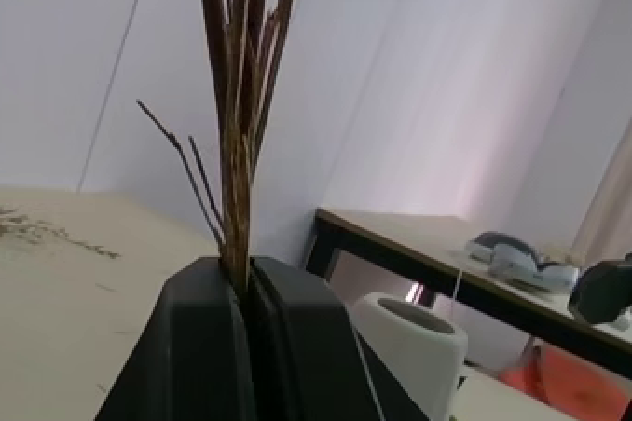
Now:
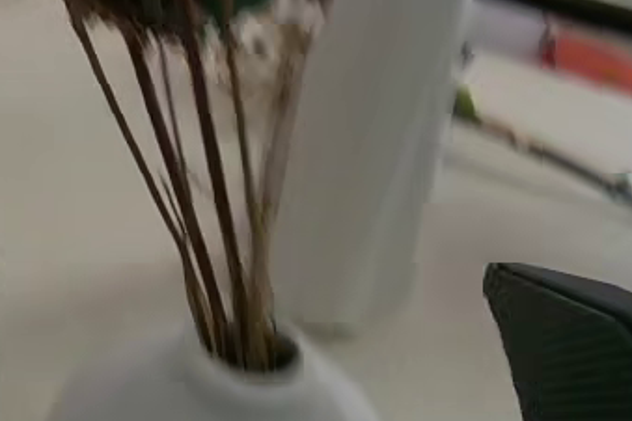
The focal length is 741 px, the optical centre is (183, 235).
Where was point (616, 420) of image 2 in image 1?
on the gripper
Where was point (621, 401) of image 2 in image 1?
on the gripper
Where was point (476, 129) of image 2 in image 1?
out of view
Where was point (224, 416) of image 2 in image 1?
out of view
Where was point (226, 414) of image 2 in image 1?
out of view
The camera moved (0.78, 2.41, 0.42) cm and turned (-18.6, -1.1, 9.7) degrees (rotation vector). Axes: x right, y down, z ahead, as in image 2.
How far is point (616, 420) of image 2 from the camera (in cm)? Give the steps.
Match in image 1: it moves with the camera, so can't triangulate
Estimated depth ≈ 7.3 cm
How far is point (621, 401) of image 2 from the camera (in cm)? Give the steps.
Match in image 1: it moves with the camera, so can't triangulate
Estimated depth ≈ 7.3 cm
